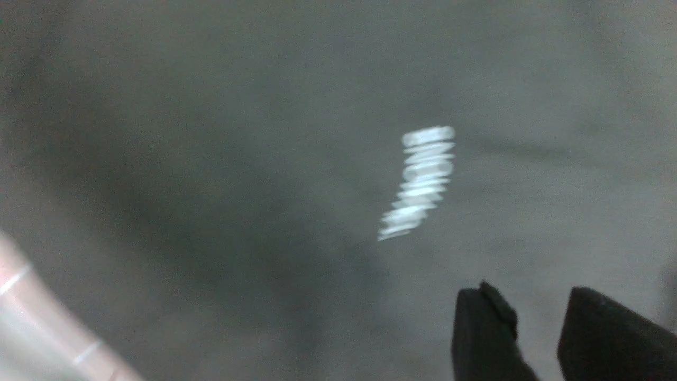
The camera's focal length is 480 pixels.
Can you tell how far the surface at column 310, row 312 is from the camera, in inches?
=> Approximately 8.8 inches.
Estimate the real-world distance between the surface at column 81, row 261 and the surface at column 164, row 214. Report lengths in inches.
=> Approximately 1.7 inches.
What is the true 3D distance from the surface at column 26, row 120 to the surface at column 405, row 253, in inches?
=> Approximately 7.1 inches.
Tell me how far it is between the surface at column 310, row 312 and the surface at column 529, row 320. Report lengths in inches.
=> Approximately 4.0 inches.
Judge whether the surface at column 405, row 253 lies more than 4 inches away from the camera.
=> Yep.
